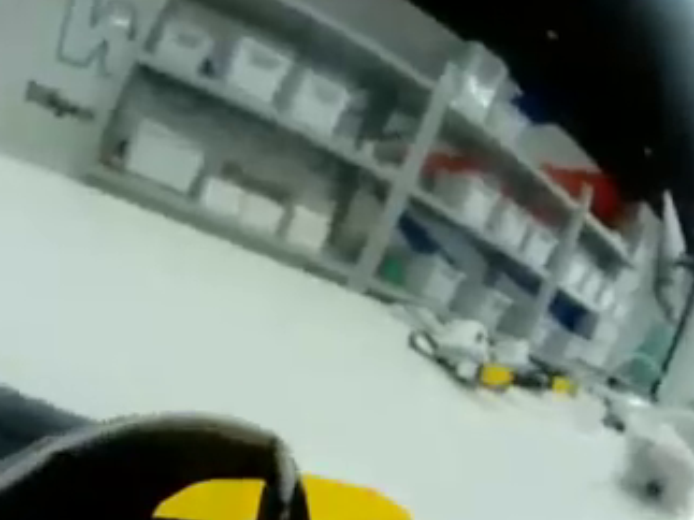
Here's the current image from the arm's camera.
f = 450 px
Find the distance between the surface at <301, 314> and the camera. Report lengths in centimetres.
64.3
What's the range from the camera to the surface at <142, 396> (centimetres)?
24.0
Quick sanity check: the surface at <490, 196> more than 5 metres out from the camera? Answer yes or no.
no
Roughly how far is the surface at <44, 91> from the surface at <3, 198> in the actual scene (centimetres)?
217.3
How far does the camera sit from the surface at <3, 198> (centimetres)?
44.6
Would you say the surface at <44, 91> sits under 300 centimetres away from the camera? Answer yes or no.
yes
